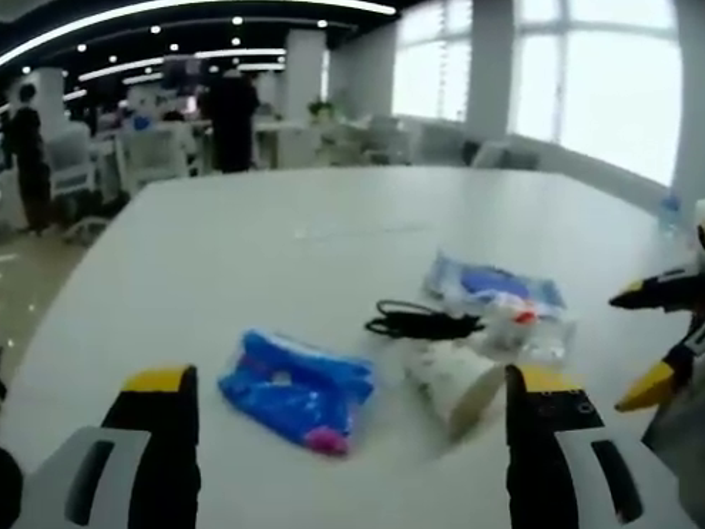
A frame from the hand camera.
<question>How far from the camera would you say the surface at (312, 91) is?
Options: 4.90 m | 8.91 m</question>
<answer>4.90 m</answer>
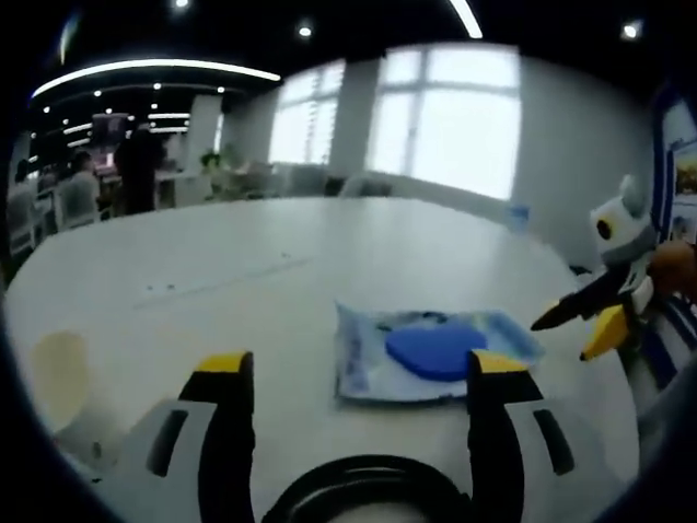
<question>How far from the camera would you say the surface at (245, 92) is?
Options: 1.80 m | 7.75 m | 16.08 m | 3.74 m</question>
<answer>3.74 m</answer>
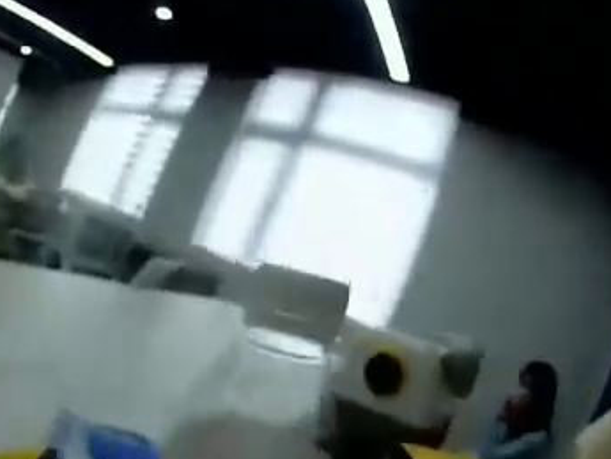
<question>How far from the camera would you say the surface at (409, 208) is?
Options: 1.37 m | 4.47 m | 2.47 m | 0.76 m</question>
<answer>2.47 m</answer>
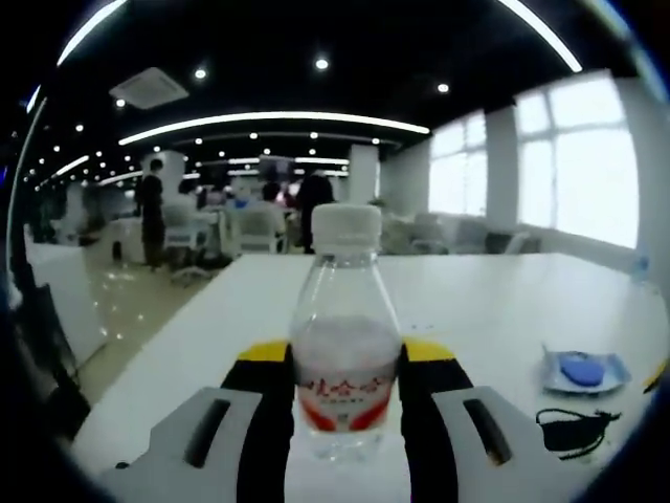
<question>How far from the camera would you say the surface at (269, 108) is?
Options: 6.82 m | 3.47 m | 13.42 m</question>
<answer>3.47 m</answer>
